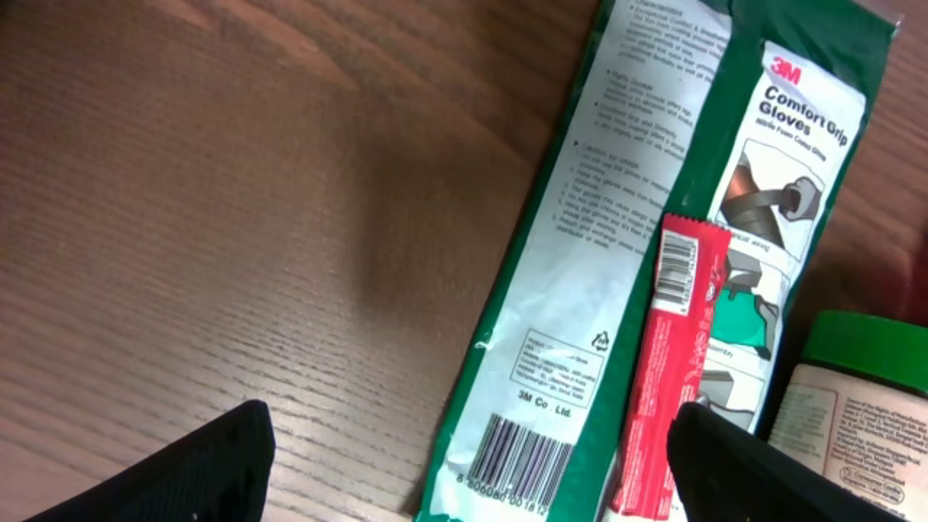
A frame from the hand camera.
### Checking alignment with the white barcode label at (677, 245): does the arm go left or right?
right

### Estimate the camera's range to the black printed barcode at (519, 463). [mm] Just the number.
191

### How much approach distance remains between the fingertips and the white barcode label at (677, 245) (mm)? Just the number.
107

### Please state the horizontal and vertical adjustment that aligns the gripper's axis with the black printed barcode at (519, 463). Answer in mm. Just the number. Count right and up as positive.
(+22, -85)

